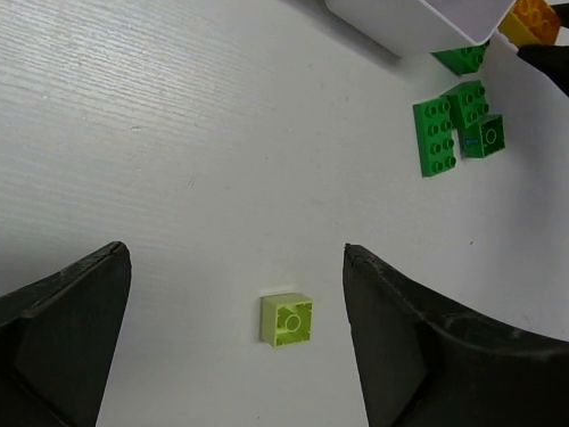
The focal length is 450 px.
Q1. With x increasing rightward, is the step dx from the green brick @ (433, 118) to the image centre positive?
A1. no

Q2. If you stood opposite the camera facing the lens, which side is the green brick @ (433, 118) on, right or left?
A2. left

